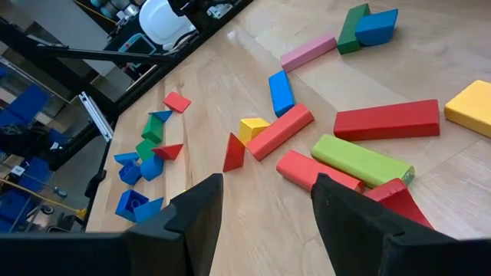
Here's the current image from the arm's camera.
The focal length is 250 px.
Ignoring left-right and up-down, how far ahead of the fingers along the tool axis is the red bar block near [403, 119], in millimeters?
approx. 91 mm
What is the projected distance from the fingertips to the green block near [372, 167] along the approach direction, in millimeters?
approx. 70 mm
Follow the gripper's pointing line: does it get within 50 mm of the red bar block near [403, 119]?
no
